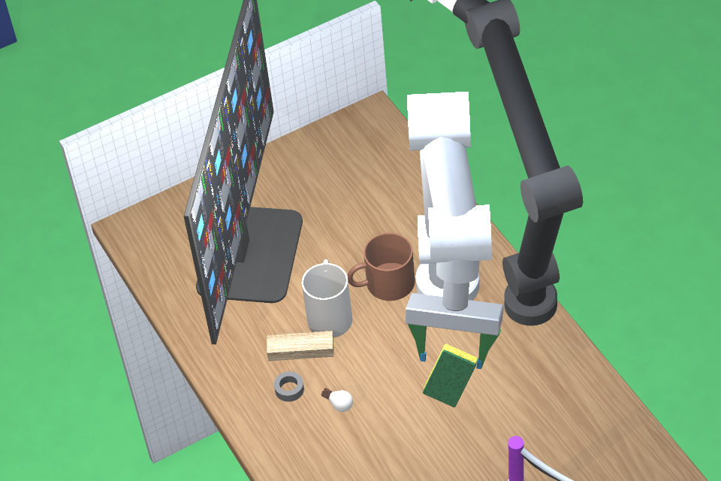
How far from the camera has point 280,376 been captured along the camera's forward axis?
10.667 feet

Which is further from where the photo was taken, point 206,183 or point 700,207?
point 700,207

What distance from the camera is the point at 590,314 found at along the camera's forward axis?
171.35 inches

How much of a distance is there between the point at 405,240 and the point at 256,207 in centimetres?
33.3

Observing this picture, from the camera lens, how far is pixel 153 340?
12.701 feet

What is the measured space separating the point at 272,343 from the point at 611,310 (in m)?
1.303

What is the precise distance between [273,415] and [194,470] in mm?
978

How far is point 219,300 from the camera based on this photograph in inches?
126.37

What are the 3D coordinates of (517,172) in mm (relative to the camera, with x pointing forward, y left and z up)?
(4651, -396, 171)

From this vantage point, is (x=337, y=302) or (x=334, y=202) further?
(x=334, y=202)

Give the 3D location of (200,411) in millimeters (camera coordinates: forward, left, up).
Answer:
(4126, 358, -381)

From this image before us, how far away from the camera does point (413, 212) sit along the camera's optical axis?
349.6cm

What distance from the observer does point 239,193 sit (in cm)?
330.9

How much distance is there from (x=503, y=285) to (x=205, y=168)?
2.122 feet

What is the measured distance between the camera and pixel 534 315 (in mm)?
3282

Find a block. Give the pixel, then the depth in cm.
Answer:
[300,346], 328.3 cm

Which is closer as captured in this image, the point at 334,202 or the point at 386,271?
the point at 386,271

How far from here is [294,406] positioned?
3231mm
